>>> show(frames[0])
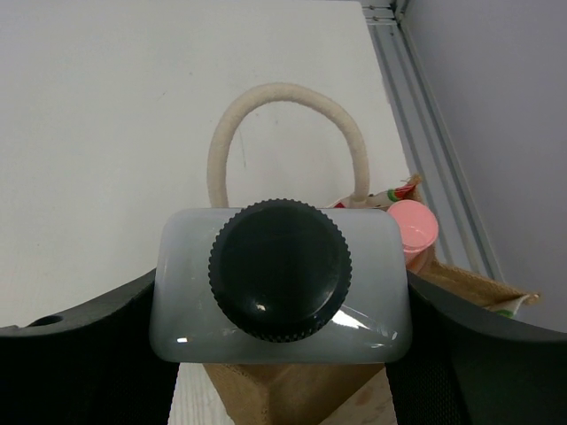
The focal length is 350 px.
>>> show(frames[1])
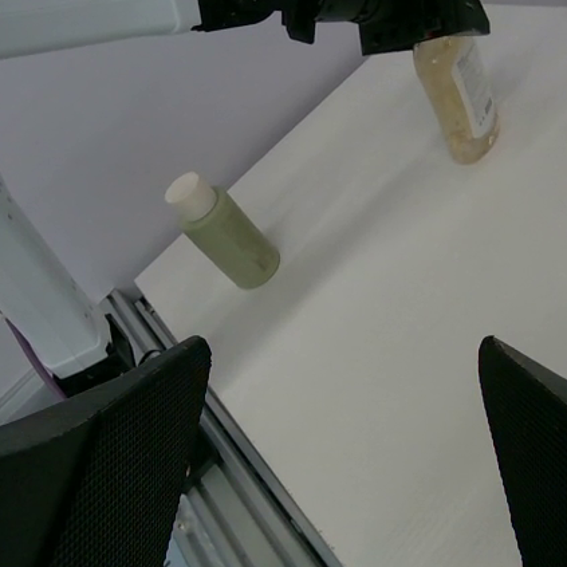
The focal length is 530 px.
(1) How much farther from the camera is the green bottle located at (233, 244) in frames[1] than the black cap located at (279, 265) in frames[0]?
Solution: 53.6 centimeters.
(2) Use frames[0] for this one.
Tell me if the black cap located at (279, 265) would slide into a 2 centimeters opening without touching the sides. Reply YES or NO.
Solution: NO.
